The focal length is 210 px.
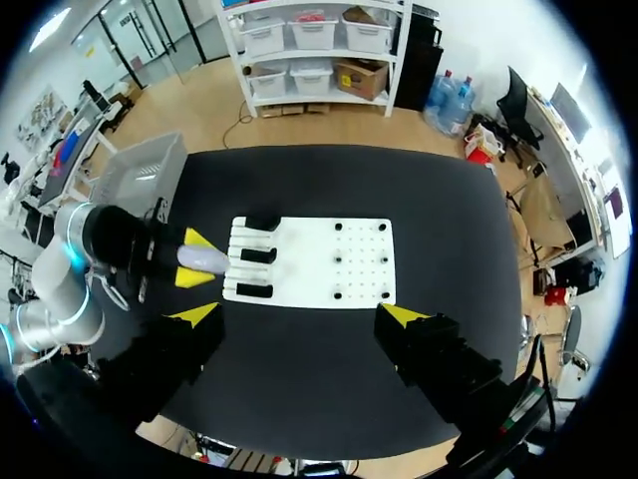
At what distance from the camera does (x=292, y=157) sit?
44.1cm

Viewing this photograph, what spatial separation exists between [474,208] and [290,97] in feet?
5.06

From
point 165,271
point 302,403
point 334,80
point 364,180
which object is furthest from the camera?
point 334,80

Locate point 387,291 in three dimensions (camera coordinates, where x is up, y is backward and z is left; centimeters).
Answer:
(-9.8, -32.2, -13.3)

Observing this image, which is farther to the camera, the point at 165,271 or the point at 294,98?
the point at 294,98

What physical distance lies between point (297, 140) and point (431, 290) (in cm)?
140.9

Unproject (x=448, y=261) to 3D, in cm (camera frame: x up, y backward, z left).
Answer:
(-5.5, -33.3, -26.8)

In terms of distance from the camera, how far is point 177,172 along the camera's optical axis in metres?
0.44

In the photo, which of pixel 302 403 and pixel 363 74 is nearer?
pixel 302 403

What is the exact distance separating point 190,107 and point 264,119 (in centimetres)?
107.7

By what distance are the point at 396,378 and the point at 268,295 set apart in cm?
26.1

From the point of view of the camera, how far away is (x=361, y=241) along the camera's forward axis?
35.7cm

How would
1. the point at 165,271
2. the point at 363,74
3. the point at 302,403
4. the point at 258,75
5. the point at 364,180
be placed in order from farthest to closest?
the point at 258,75 → the point at 363,74 → the point at 364,180 → the point at 302,403 → the point at 165,271

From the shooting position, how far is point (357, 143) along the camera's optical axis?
1405 millimetres

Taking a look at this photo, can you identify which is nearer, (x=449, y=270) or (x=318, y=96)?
(x=449, y=270)

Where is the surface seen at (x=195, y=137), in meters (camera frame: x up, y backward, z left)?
(0.868, -1.585, 1.006)

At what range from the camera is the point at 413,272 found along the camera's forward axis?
1.096 feet

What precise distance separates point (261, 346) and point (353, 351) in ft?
0.50

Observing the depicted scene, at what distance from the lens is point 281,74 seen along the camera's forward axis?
121.0 cm

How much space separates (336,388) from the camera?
0.28 metres

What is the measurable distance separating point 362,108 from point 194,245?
1823mm

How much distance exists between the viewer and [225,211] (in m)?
0.41

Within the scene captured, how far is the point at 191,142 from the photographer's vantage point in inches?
61.64
